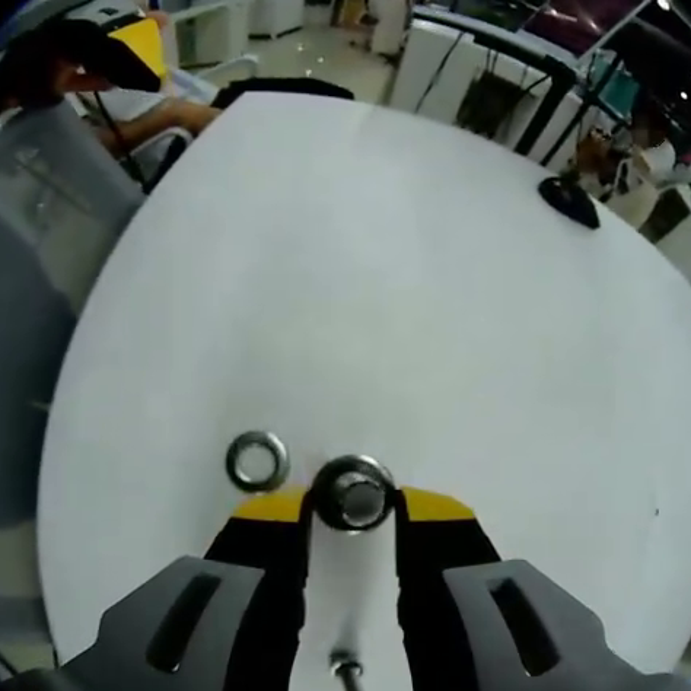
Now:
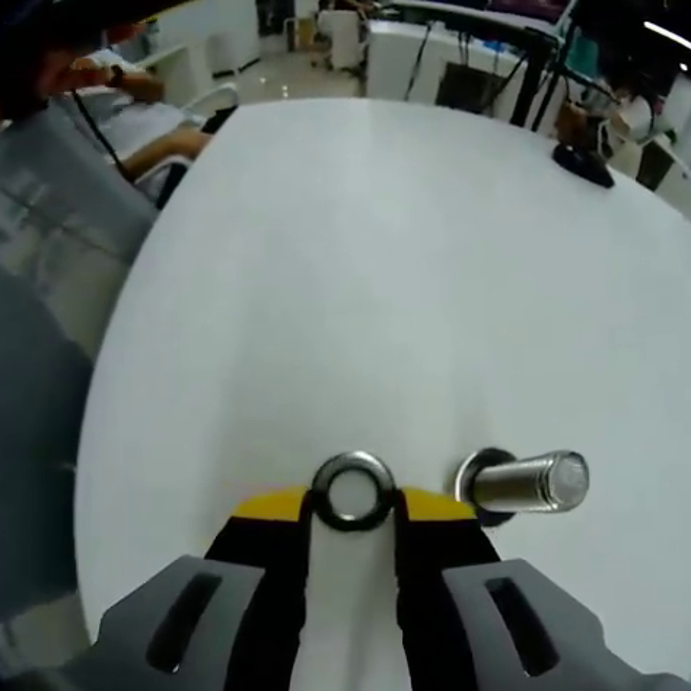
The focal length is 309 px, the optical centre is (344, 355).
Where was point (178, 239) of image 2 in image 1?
[159, 220]
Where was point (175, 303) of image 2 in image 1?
[144, 279]
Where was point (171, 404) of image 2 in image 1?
[126, 361]
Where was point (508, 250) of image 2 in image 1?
[443, 278]
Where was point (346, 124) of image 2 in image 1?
[338, 127]
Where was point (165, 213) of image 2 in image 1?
[154, 192]
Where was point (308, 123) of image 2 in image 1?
[304, 119]
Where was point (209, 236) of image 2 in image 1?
[183, 223]
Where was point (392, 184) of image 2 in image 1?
[355, 197]
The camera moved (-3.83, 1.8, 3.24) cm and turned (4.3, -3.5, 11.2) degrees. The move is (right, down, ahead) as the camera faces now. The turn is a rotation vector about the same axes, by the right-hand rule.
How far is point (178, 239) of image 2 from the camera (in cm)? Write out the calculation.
In image 1: (159, 220)
Lens distortion: too large to triangulate
Depth by eye ≈ 18.6 cm
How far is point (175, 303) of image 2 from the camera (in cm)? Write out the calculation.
In image 1: (144, 279)
Lens distortion: too large to triangulate
Depth by eye ≈ 16.2 cm
